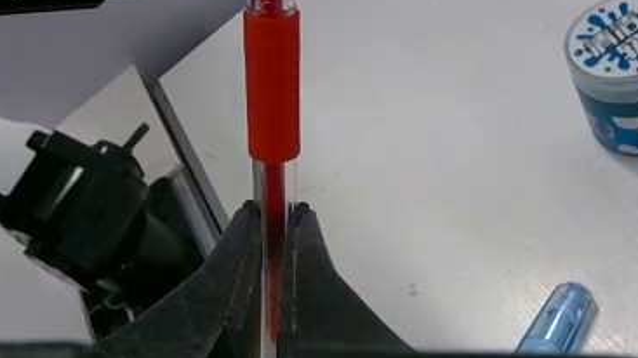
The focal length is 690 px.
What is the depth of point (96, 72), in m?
0.73
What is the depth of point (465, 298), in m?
0.40
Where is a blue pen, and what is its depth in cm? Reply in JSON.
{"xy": [564, 318], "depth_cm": 34.9}
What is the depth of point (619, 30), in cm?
36.5
